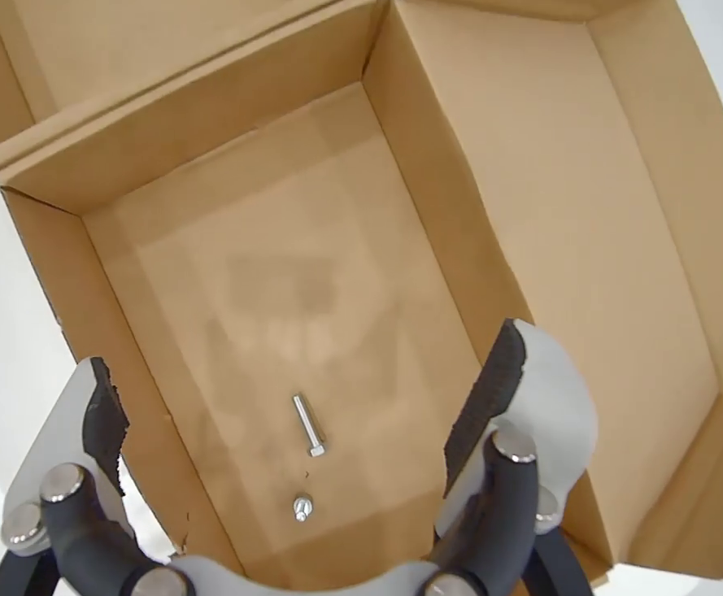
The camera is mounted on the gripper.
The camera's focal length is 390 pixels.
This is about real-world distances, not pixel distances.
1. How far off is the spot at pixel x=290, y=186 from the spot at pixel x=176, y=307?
108 mm
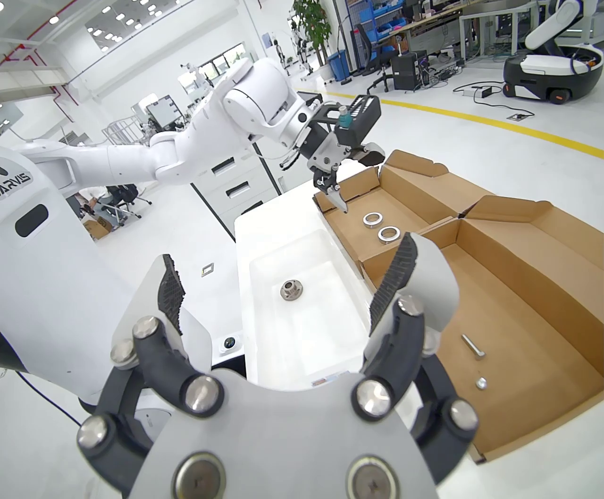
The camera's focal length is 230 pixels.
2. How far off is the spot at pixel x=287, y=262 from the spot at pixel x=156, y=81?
6631 mm
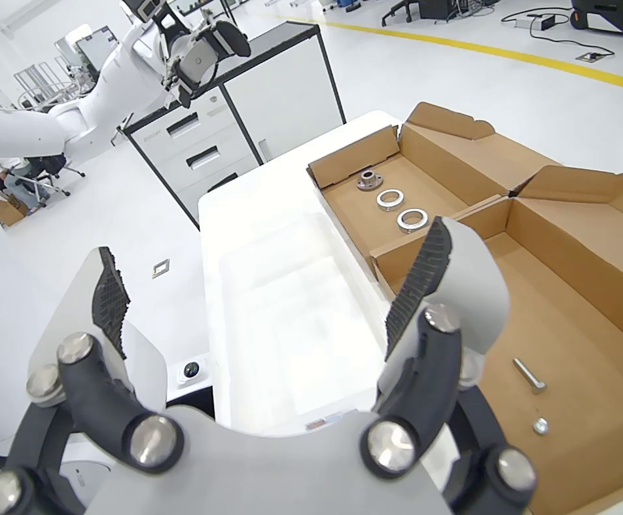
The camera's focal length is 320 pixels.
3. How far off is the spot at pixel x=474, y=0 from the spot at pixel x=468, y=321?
4171 mm
